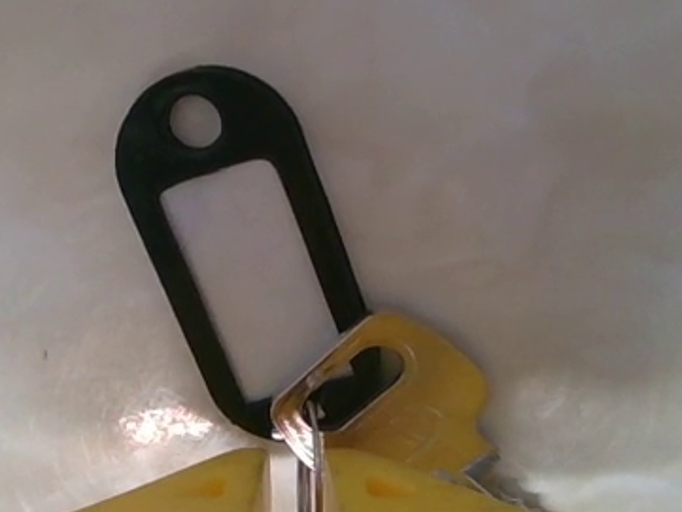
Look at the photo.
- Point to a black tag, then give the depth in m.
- x=250, y=257, 0.090 m
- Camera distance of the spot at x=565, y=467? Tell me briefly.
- 0.099 m from the camera.
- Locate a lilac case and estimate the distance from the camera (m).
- The camera can't see the lilac case from here.
